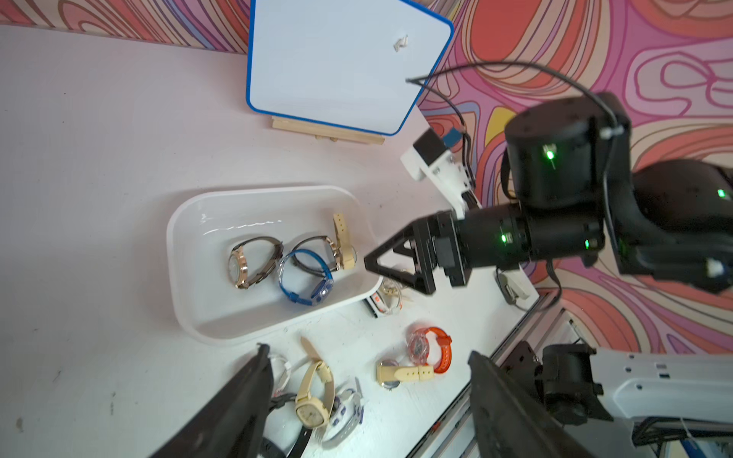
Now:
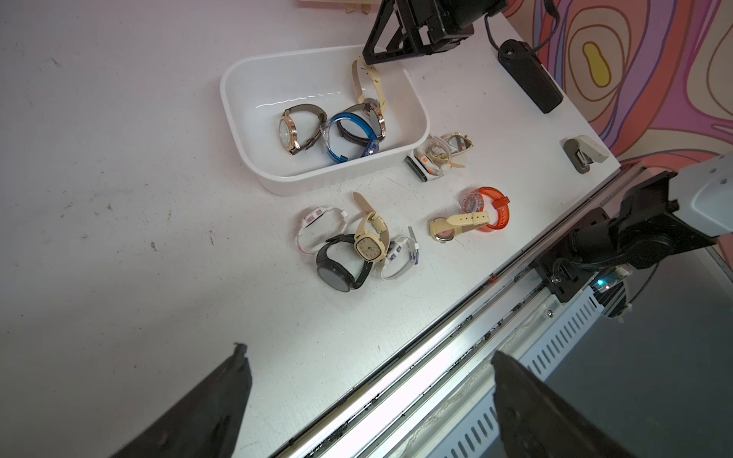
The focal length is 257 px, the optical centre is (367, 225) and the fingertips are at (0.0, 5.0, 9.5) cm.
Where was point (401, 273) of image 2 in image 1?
[343, 435]
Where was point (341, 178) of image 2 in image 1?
[290, 321]
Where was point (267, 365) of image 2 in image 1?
out of view
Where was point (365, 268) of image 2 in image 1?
[304, 433]
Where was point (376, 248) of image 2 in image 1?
[318, 415]
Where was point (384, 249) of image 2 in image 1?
[327, 416]
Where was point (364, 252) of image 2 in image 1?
[304, 417]
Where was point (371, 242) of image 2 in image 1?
[313, 409]
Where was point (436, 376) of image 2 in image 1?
out of view
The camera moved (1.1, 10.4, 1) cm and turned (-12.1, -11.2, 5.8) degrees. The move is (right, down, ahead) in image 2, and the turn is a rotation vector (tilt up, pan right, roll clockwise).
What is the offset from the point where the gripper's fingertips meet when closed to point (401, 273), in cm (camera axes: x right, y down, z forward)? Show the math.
Same point in image 1: (343, 435)
Lens distortion: small, but non-square pixels can throw off triangulation
Estimated depth ≈ 33.0 cm
Right of the camera ≈ 4.4 cm
Down from the camera ≈ 5.8 cm
From the fingertips = (right, down, depth) − fingertips = (4.4, 5.8, 33.0) − (0.0, 5.0, 9.5) = (4.4, 0.8, 23.5) cm
Is that point where the fingertips would close? no
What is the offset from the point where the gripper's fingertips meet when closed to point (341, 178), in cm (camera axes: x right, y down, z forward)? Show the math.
Same point in image 1: (290, 321)
Lens distortion: small, but non-square pixels can throw off triangulation
Estimated depth ≈ 33.5 cm
Right of the camera ≈ -3.3 cm
Down from the camera ≈ -5.8 cm
From the fingertips = (right, down, depth) − fingertips = (-3.3, -5.8, 33.5) − (0.0, 5.0, 9.5) = (-3.3, -10.8, 24.0) cm
Is that point where the fingertips would close? no
